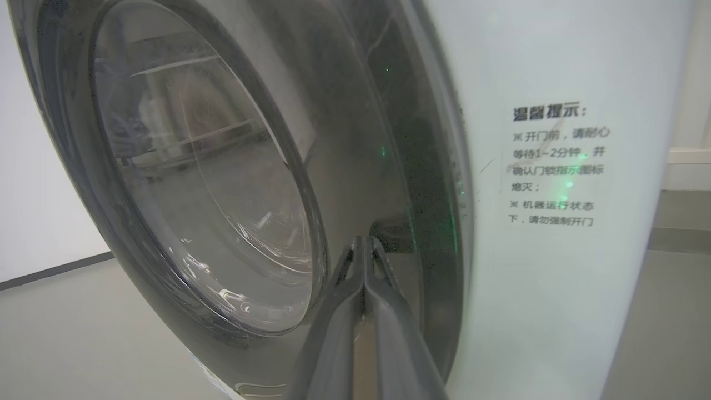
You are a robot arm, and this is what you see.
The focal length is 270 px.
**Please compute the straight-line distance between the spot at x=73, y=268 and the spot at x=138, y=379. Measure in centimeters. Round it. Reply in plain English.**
distance from the spot at x=73, y=268 to the spot at x=138, y=379 is roughly 96 centimeters

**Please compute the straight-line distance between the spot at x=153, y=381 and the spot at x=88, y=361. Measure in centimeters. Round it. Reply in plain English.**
distance from the spot at x=153, y=381 to the spot at x=88, y=361 is roughly 25 centimeters

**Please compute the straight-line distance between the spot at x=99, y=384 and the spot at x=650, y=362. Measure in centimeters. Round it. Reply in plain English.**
distance from the spot at x=99, y=384 to the spot at x=650, y=362 is roughly 113 centimeters

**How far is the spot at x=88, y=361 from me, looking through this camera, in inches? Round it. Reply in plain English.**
Along the camera's viewing axis, the spot at x=88, y=361 is 26 inches out.

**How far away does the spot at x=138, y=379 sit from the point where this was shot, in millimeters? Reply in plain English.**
Seen from the camera, the spot at x=138, y=379 lies at a depth of 595 millimeters.

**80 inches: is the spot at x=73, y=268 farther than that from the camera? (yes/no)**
No

